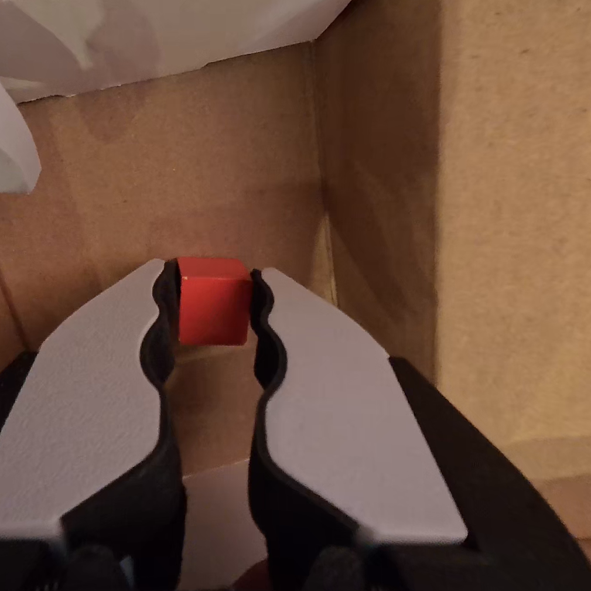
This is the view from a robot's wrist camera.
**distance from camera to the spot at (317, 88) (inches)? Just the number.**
5

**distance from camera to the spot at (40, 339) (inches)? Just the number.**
5

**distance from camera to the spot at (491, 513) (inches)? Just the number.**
3

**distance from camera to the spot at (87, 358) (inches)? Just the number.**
3

